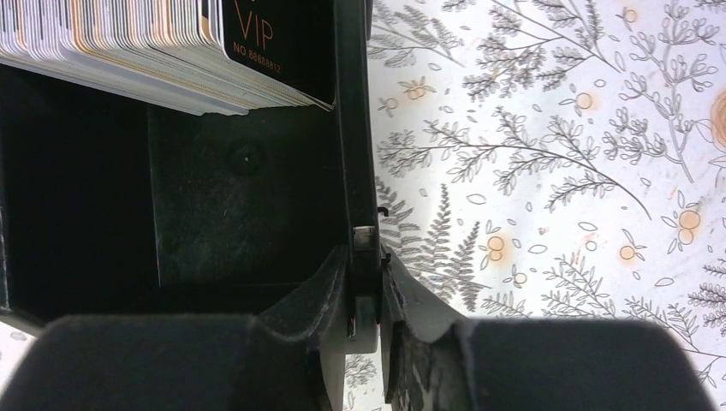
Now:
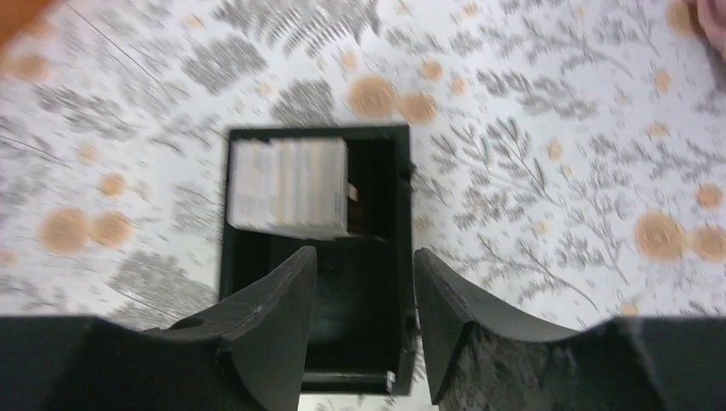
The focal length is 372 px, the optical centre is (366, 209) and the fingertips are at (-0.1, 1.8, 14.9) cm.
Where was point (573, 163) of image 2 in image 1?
[640, 4]
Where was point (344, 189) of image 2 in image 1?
out of view
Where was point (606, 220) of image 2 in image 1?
[676, 92]
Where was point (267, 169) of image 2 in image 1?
out of view
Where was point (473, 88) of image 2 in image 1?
out of view
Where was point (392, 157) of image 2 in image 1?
out of view
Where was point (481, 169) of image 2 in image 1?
[508, 7]
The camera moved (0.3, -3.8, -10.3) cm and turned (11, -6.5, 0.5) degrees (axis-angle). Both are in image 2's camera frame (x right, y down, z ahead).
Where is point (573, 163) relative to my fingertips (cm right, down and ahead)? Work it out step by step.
Same point in image 1: (640, 4)
Lens distortion: small
Without the rotation = (640, 4) rotated by (-11, 6.5, -0.5) degrees = (681, 73)
Shift in x = 681 - 573 = 108 px
Pixels from centre = 681 - 366 = 315 px
Depth = (focal length · move right - pixels from centre · move ahead) / shift = (372 · 0.3 - 315 · (-10.3)) / 108 = (111.6 - (-3244.5)) / 108 = 3356.1 / 108 = 31.1 cm
Right of the camera ≈ 17.5 cm
Down from the camera ≈ -3.9 cm
From the fingertips = (right, down, depth) - fingertips = (17.5, -3.9, 31.1) - (-0.1, 1.8, 14.9) = (17.6, -5.7, 16.2) cm
If I closed now, would that point be between the fingertips? no
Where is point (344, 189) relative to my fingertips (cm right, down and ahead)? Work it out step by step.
Same point in image 1: out of view, so can't triangulate
Depth ≈ 22.5 cm
Right of the camera = (x - centre x) · depth / focal length = (344 - 366) · 22.5 / 372 = -1.3 cm
Down from the camera = (y - centre y) · depth / focal length = (189 - 209) · 22.5 / 372 = -1.2 cm
From the fingertips = (right, down, depth) - fingertips = (-1.3, -1.2, 22.5) - (-0.1, 1.8, 14.9) = (-1.2, -3.0, 7.6) cm
If I closed now, would that point be between the fingertips? no
